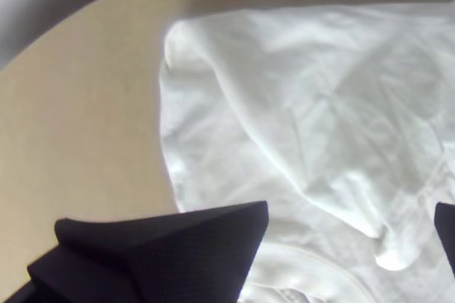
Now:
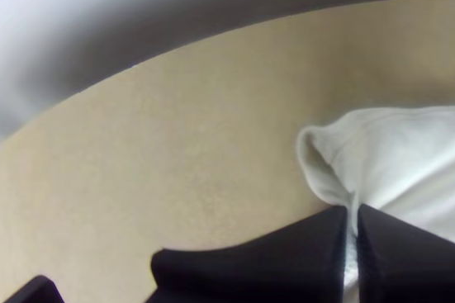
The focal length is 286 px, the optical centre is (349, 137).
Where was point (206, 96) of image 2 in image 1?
[130, 17]
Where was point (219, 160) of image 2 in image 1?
[135, 56]
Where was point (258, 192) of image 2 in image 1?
[158, 74]
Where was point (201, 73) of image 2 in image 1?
[128, 3]
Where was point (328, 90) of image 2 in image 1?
[209, 4]
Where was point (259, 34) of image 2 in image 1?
out of view
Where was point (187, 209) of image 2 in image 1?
[114, 91]
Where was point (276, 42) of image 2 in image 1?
out of view
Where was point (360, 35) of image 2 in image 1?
out of view
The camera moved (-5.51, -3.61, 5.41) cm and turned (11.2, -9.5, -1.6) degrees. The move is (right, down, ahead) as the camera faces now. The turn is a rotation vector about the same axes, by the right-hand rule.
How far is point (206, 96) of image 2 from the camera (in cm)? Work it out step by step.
Same point in image 1: (130, 17)
Lens distortion: too large to triangulate
Depth ≈ 12.5 cm
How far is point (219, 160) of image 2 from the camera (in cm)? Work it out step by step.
Same point in image 1: (135, 56)
Lens distortion: too large to triangulate
Depth ≈ 11.9 cm
